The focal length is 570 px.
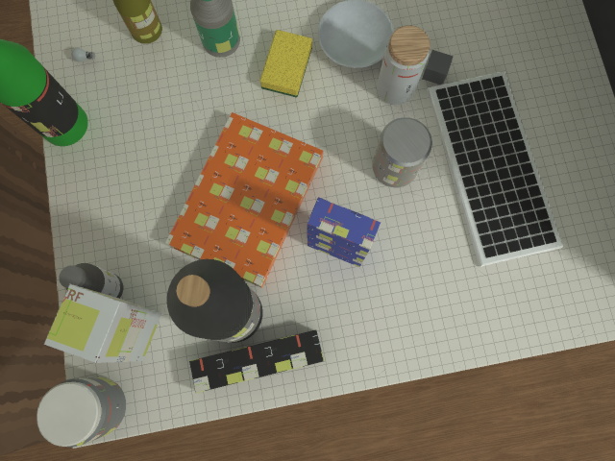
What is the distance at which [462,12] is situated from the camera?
3.166 ft

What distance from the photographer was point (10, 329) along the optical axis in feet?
4.057

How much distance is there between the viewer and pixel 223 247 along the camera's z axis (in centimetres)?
84.7

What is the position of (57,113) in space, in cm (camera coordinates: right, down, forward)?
(-36.5, -17.0, 82.9)

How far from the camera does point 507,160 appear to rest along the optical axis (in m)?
0.890

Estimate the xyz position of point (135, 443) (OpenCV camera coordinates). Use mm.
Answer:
(-501, 618, 1649)

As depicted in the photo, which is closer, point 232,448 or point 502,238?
point 502,238

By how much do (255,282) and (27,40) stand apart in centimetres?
157.5

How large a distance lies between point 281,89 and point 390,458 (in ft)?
3.852

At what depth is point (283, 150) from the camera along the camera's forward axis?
0.880m

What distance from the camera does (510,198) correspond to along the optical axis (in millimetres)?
877

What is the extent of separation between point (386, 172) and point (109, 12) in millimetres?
552

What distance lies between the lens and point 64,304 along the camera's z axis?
67.0 centimetres

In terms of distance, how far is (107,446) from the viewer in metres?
1.648

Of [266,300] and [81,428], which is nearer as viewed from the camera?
[81,428]

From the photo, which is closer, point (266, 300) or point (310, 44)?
point (266, 300)

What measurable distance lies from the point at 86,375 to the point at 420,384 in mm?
1097
